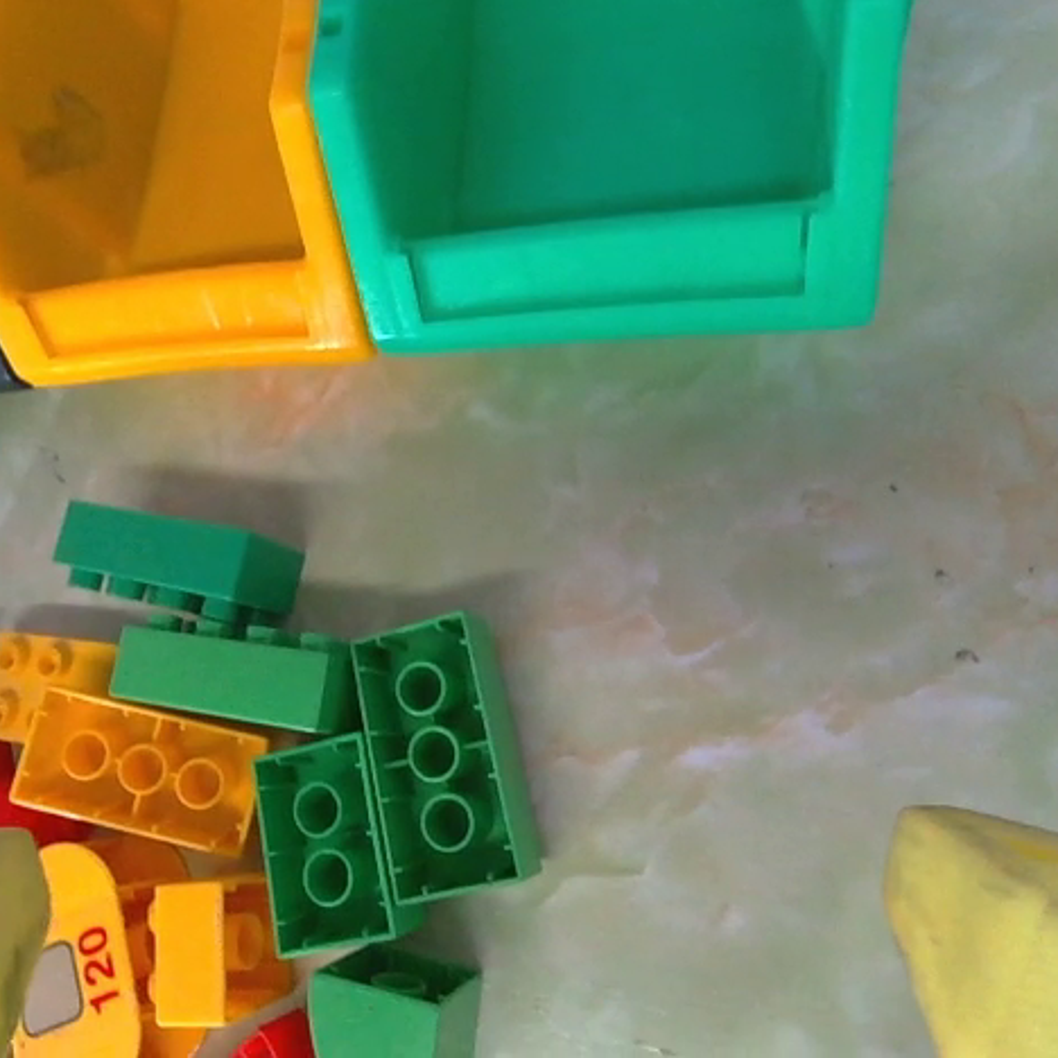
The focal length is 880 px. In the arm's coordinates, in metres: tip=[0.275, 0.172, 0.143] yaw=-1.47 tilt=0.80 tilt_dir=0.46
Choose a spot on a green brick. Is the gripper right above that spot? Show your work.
Green brick: pixel (181, 561)
Where the gripper would land: (655, 817)
Offset right in the picture ~ -0.114 m
Offset up in the picture ~ 0.068 m
Picture right, in the arm's axes = (cos(yaw), sin(yaw)) = (cos(-1.47), sin(-1.47)) = (0.101, -0.995)
Picture up, in the arm's axes = (-sin(yaw), cos(yaw)) = (0.995, 0.101)
Move = offset right * picture right + offset up * picture up = -0.114 * (0.101, -0.995) + 0.068 * (0.995, 0.101) = (0.056, 0.120) m
New position = tip + move = (0.275, 0.172) + (0.056, 0.120) = (0.331, 0.292) m
Distance to move = sqrt(0.056**2 + 0.120**2) = 0.132 m
Lined up (within 0.02 m)? 0.132 >= 0.02, so no
